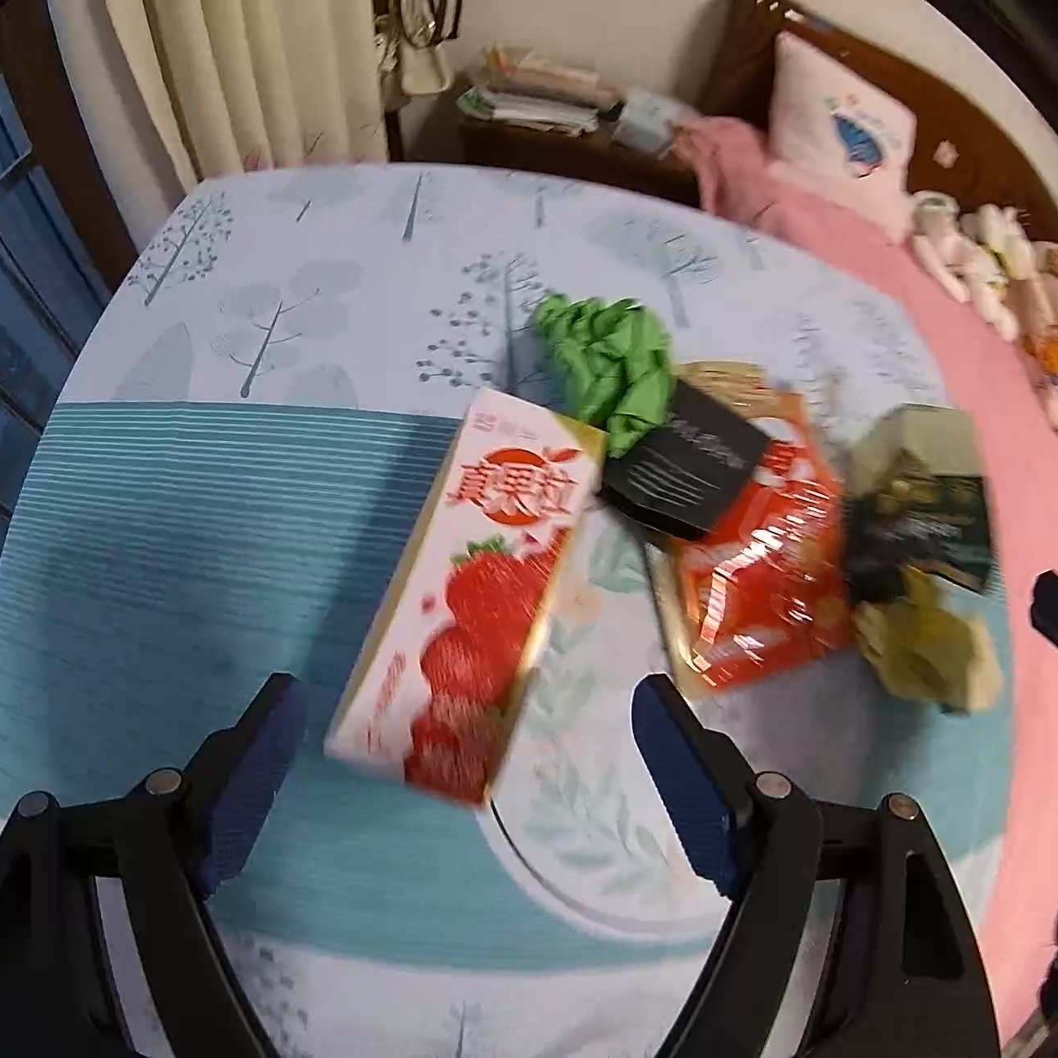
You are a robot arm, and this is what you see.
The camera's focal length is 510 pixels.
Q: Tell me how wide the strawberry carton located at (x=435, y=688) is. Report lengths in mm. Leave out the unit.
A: 47
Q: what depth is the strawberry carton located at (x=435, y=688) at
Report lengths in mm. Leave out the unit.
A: 137
